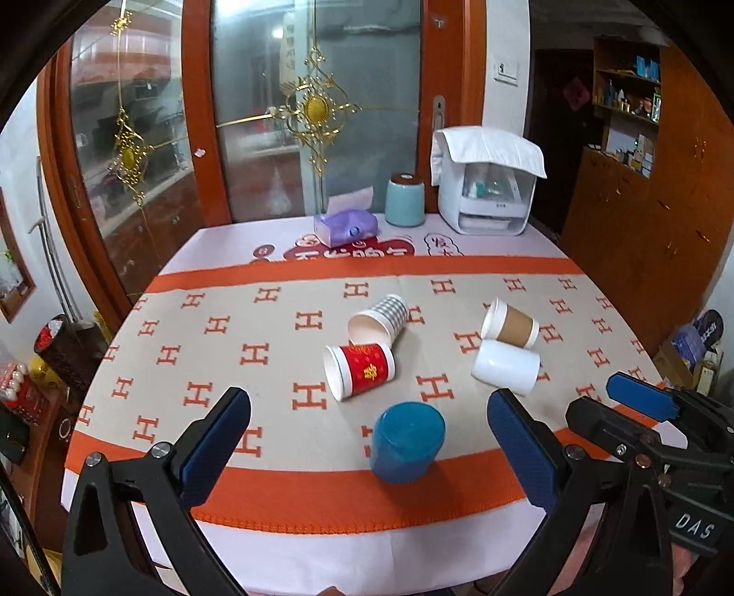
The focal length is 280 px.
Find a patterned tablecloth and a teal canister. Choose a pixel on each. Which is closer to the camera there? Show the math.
Patterned tablecloth: pixel (275, 330), depth: about 46.6 cm
Teal canister: pixel (405, 200), depth: about 71.3 cm
Comparison: 46.6 < 71.3
Answer: patterned tablecloth
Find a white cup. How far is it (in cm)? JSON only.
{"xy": [506, 367], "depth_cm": 34.5}
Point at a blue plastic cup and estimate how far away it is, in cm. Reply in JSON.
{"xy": [407, 440], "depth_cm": 22.7}
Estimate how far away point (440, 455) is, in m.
0.30
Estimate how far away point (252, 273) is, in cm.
59.7
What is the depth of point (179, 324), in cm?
46.9
